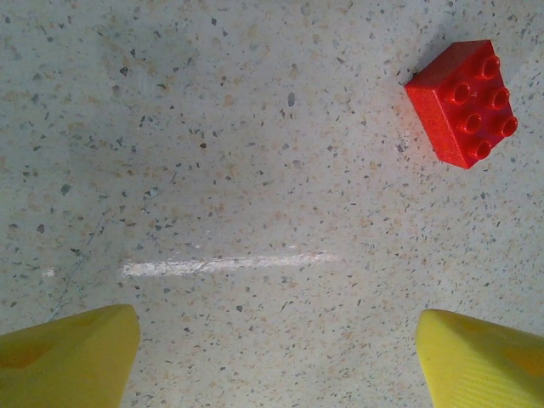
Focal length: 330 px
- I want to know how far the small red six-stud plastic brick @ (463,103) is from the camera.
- 13.8 cm, roughly.
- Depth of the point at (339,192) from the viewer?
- Close to 16.3 cm.
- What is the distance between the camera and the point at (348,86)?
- It's roughly 14.4 cm from the lens.
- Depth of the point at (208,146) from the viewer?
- Its depth is about 13.5 cm.
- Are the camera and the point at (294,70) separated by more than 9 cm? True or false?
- True
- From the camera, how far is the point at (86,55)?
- It's 11.1 cm away.
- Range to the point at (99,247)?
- 13.6 cm from the camera.
